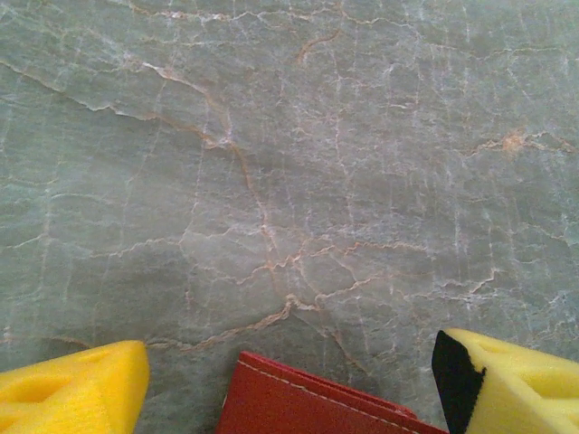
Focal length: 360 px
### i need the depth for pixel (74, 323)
4in.

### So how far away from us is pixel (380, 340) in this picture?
6in.

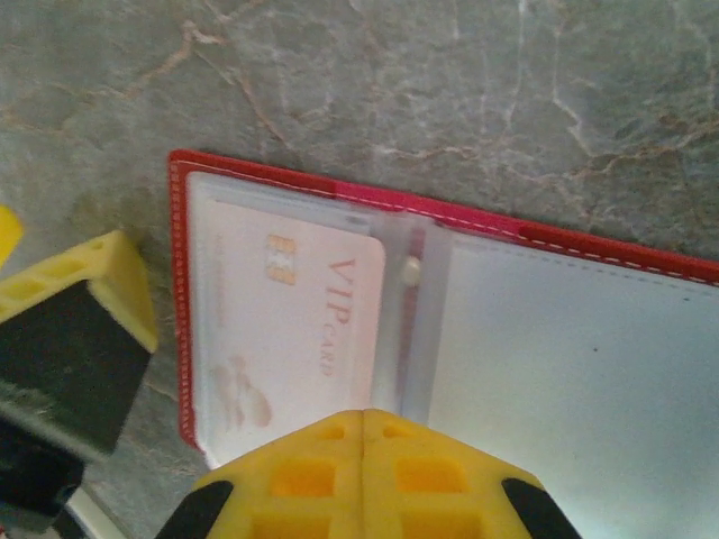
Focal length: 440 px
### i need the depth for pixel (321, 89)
4in.

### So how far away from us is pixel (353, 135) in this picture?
4in.

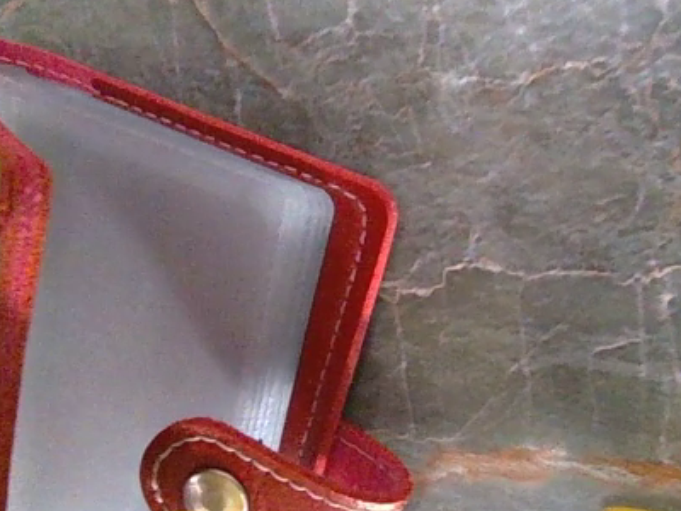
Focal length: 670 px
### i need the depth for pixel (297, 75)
4in.

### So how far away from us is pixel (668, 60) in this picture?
3in.

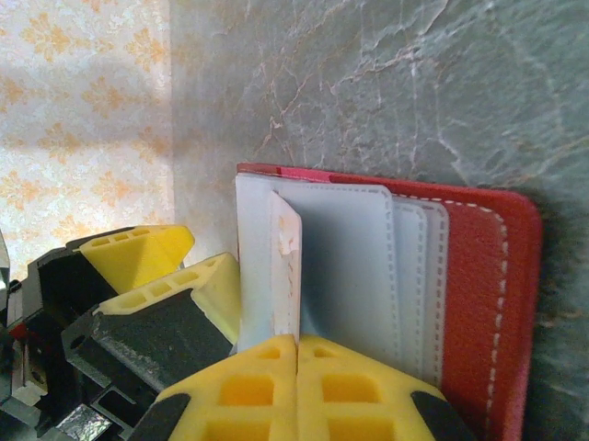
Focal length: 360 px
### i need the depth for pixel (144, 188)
24in.

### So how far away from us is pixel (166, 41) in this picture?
21in.

